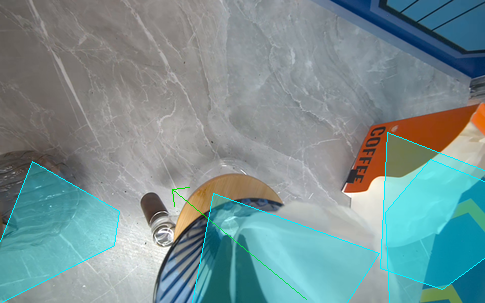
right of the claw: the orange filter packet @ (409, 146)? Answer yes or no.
Yes.
